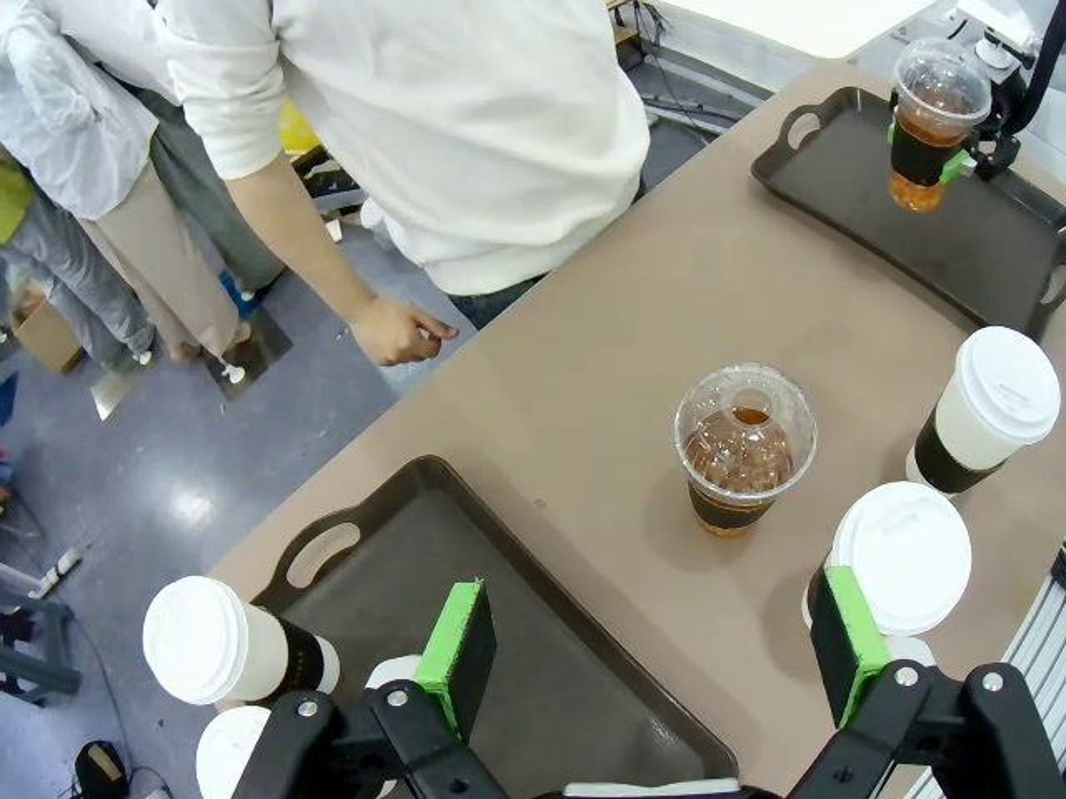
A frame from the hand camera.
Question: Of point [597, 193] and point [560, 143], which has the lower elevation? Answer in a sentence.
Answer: Point [597, 193] is lower.

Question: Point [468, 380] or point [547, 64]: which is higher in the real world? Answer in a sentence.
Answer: It's point [547, 64].

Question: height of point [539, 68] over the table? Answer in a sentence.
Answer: Its height is 21 cm.

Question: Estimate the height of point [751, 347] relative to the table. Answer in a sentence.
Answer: Its height is 0 cm.

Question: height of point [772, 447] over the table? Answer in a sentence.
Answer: It's 14 cm up.

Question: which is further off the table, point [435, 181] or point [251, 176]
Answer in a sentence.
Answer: It's point [251, 176].

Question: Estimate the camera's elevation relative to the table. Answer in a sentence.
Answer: It's 49 cm up.

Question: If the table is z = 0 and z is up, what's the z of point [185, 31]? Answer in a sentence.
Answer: It's 38 cm up.

